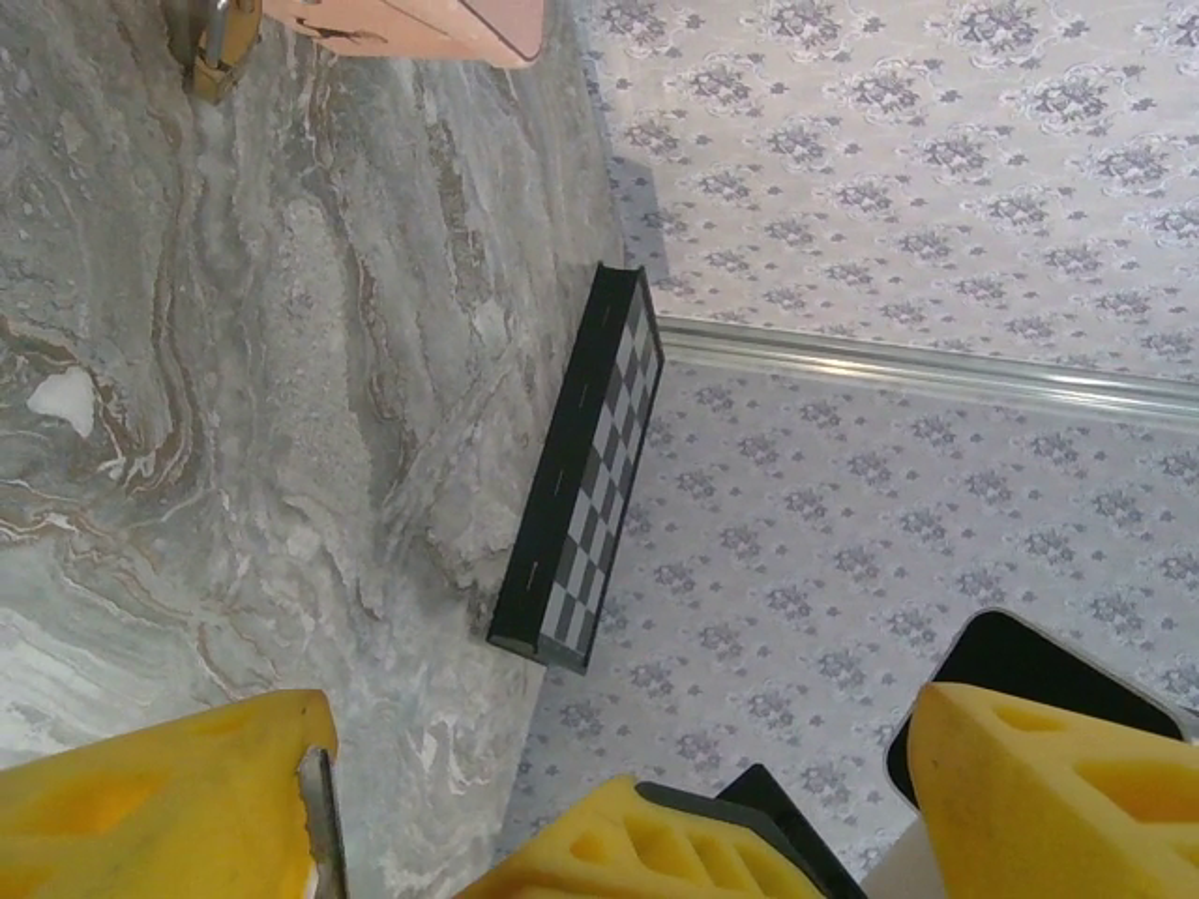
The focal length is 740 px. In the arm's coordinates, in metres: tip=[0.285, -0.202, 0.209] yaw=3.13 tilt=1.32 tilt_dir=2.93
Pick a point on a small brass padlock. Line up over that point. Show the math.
Small brass padlock: at (222, 44)
Spot straight below the gripper: left of the image
Offset right in the image ≈ 0.157 m
Offset up in the image ≈ 0.054 m
Image right, in the arm's axes = (cos(yaw), sin(yaw)) = (cos(3.13), sin(3.13)) = (-1.000, 0.012)
Image up, in the arm's axes = (-sin(yaw), cos(yaw)) = (-0.012, -1.000)
Move = offset right * image right + offset up * image up = 0.157 * (-1.000, 0.012) + 0.054 * (-0.012, -1.000) = (-0.158, -0.052) m
Goal = tip + move = (0.285, -0.202) + (-0.158, -0.052) = (0.127, -0.254) m
Distance to move = sqrt((-0.158)^2 + (-0.052)^2) = 0.166 m
Already lined up (within 0.02 m)? 0.166 >= 0.02, so no
